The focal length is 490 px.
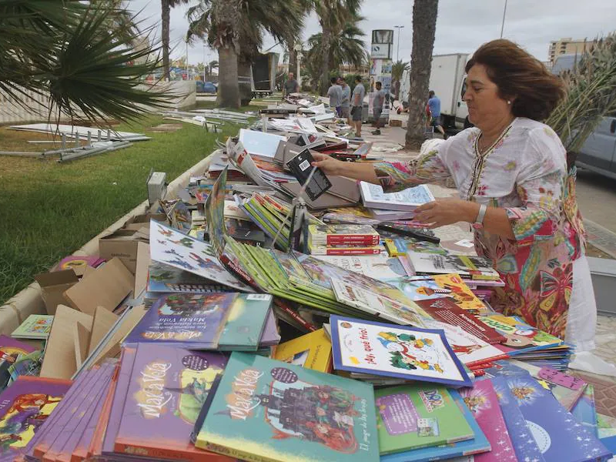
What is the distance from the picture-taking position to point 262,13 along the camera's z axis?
2216 cm

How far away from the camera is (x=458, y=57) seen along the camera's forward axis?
18.8m

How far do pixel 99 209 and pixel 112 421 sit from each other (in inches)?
160

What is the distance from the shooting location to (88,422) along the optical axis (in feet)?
3.65

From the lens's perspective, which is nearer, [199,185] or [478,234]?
[478,234]

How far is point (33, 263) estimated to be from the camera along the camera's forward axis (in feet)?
10.9

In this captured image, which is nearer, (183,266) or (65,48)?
(183,266)

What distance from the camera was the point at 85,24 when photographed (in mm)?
3916

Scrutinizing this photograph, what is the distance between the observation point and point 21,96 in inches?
469

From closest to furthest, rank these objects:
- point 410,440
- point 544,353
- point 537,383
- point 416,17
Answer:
point 410,440
point 537,383
point 544,353
point 416,17

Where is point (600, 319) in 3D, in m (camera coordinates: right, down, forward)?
(2.37, 0.71, 4.05)

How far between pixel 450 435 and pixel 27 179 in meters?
6.19

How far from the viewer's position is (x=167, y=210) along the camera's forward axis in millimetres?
3323

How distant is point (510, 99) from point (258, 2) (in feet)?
72.6

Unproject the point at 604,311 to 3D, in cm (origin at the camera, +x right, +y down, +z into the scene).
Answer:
(243, 66, 410)

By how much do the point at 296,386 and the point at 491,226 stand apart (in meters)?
1.13

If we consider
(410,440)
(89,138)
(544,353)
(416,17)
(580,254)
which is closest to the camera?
(410,440)

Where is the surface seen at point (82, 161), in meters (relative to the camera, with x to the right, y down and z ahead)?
(-3.45, -1.07, 7.44)

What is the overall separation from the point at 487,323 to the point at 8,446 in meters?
1.55

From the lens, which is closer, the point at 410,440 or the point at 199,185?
the point at 410,440

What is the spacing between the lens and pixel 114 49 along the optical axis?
389 cm

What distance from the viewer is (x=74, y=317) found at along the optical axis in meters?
2.14

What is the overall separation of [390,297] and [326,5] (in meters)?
30.9
